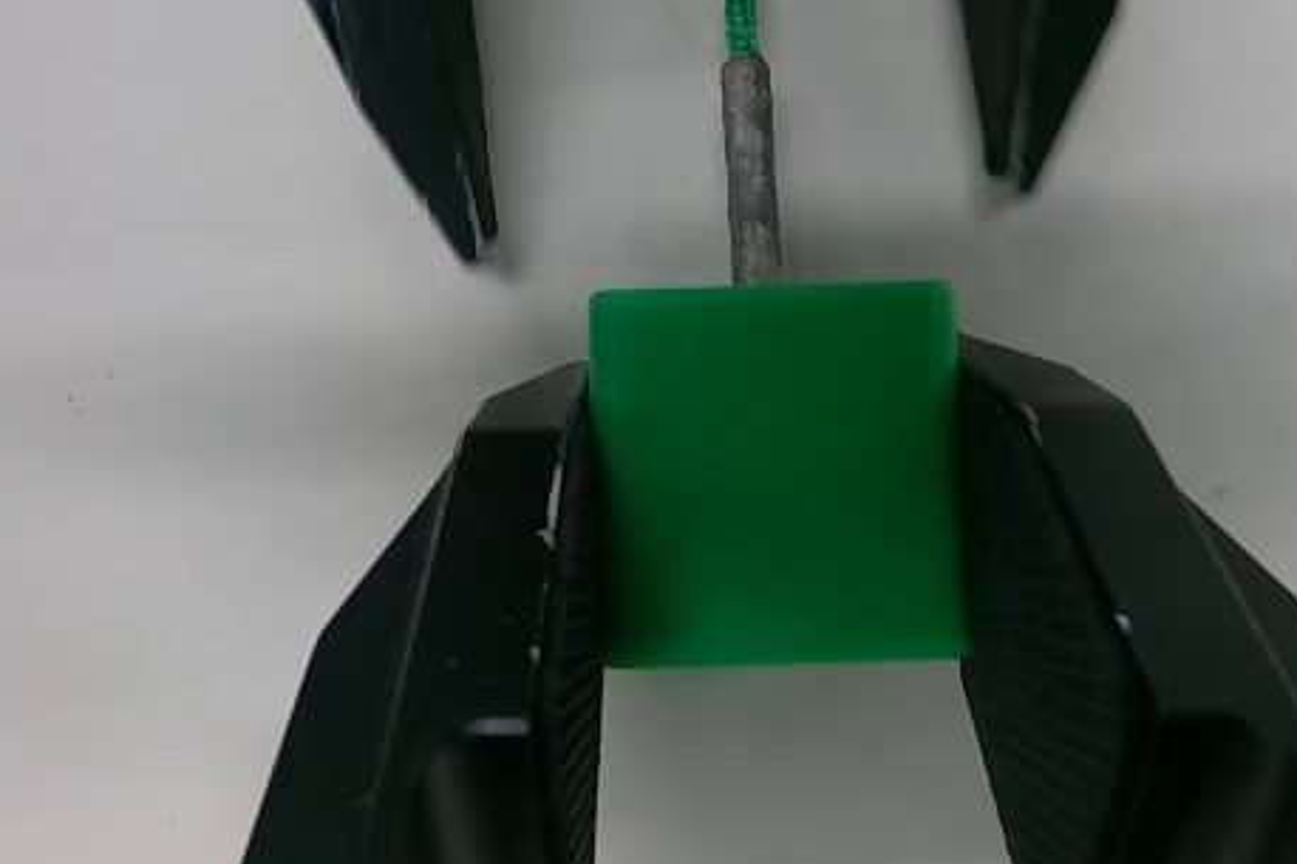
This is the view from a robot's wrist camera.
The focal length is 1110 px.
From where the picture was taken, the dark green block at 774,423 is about eight centimetres away.
